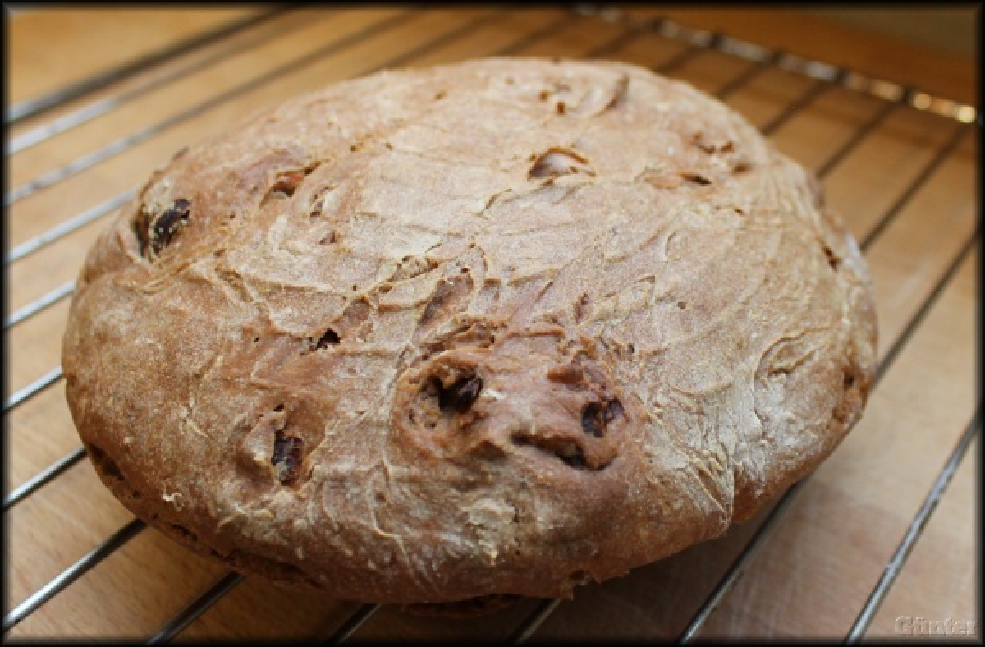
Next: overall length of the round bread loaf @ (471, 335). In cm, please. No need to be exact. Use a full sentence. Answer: End to end, the round bread loaf @ (471, 335) spans about 21cm.
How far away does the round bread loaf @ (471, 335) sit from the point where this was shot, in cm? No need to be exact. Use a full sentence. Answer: From where the picture was taken, the round bread loaf @ (471, 335) is about 39cm away.
